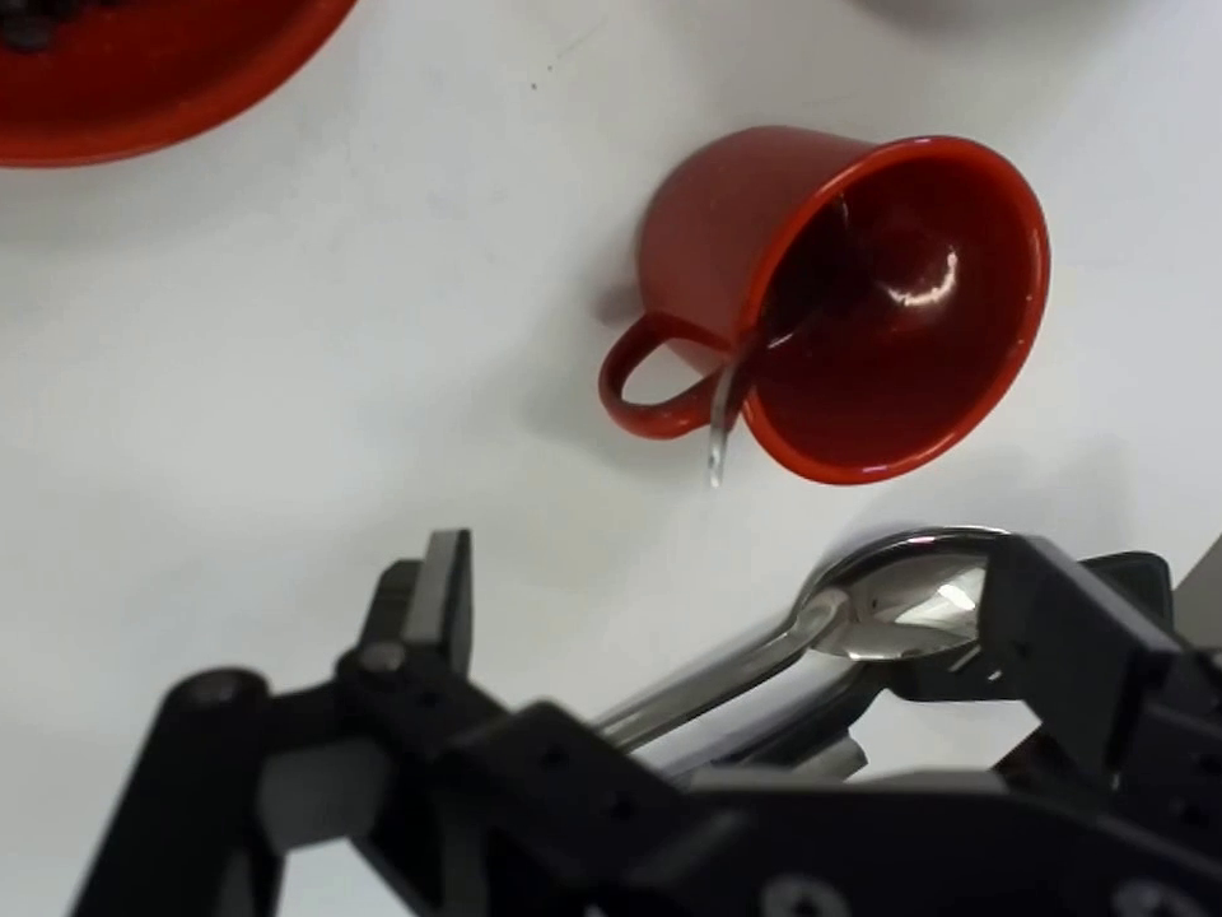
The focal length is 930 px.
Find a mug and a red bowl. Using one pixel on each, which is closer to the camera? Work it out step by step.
Mug: pixel (844, 256), depth ≈ 28.7 cm
Red bowl: pixel (154, 68), depth ≈ 21.1 cm
Comparison: 21.1 < 28.7
Answer: red bowl
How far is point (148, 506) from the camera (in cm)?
28.8
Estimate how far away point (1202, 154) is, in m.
0.341
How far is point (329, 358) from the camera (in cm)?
28.5
